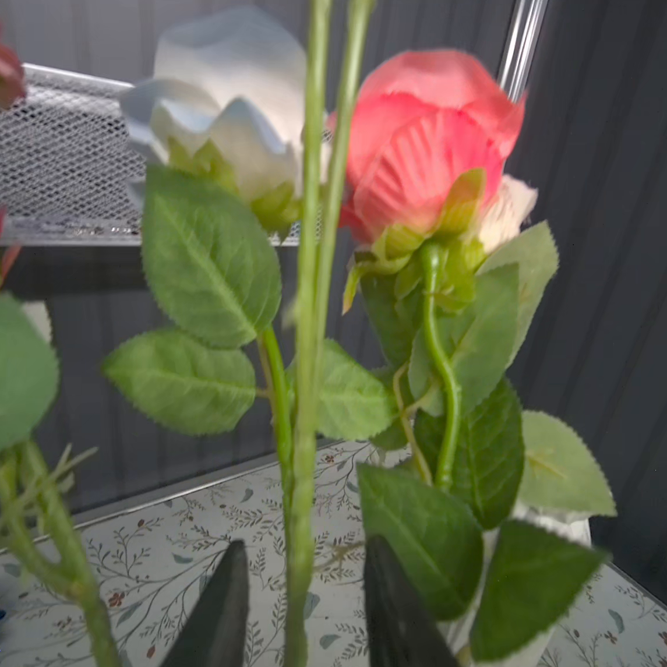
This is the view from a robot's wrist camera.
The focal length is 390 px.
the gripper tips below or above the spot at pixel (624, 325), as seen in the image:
below
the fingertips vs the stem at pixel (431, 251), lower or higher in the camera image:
lower
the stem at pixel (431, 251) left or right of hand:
right
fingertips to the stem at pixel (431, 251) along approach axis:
7.5 centimeters
